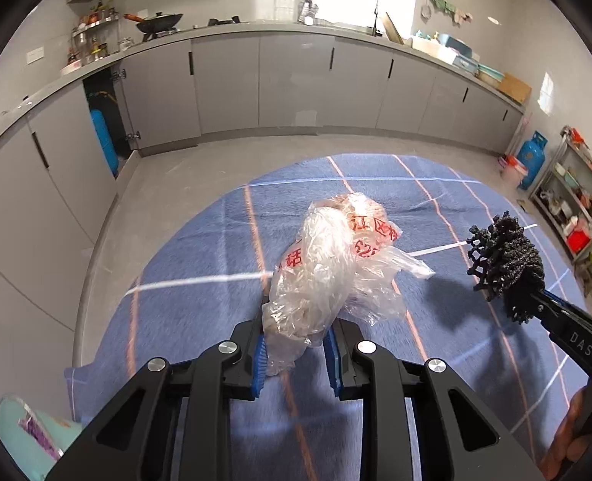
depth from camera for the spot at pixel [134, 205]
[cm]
101.1 cm
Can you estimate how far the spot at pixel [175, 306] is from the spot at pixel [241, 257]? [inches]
2.1 in
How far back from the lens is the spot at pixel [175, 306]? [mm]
124 mm
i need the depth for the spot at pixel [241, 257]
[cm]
15.1 cm
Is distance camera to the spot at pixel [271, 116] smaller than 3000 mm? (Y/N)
Y
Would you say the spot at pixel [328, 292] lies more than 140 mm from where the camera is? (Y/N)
N
